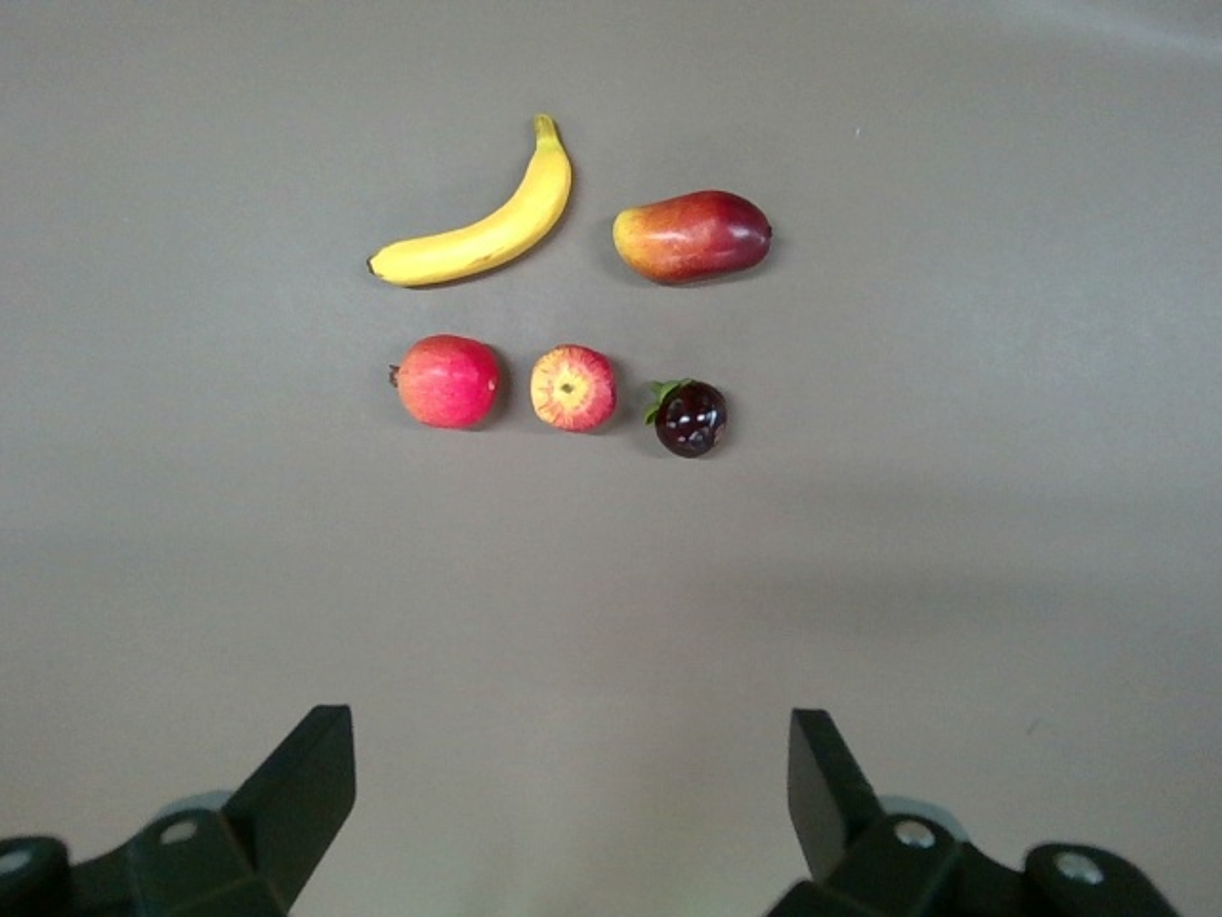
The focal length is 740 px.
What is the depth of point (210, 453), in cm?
66.0
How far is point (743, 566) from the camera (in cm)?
64.4
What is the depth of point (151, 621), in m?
0.682
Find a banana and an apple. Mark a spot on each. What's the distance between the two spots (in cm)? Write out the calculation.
Banana: at (482, 222), depth ~ 59.2 cm
Apple: at (573, 388), depth ~ 57.0 cm
Difference across the image ~ 15.5 cm
Depth difference = 59.2 - 57.0 = 2.2 cm
Straight-line distance = sqrt(difference across the image**2 + depth difference**2) = sqrt(15.5**2 + 2.2**2) = 15.7 cm
